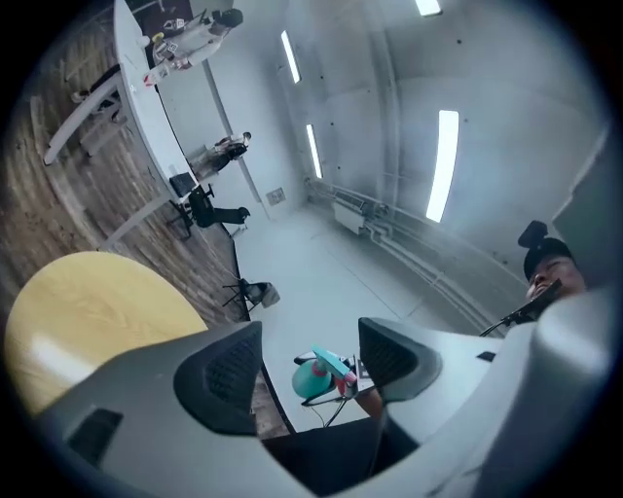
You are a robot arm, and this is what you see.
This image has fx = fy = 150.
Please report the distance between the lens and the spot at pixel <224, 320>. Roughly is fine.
6 feet.
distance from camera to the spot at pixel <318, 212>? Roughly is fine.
16 feet.
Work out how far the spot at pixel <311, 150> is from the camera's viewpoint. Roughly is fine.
11 feet.
